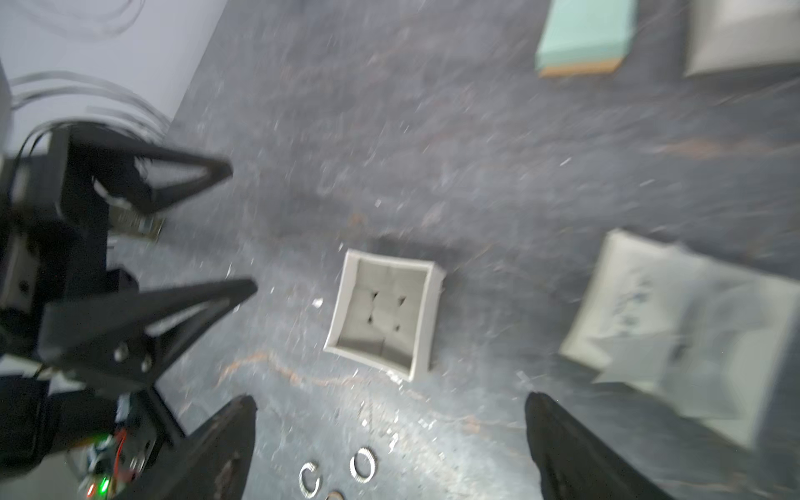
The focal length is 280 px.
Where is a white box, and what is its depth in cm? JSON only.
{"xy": [390, 288], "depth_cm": 22.1}
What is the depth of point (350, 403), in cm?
22.8
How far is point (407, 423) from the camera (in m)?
0.20
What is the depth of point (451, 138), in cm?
24.2
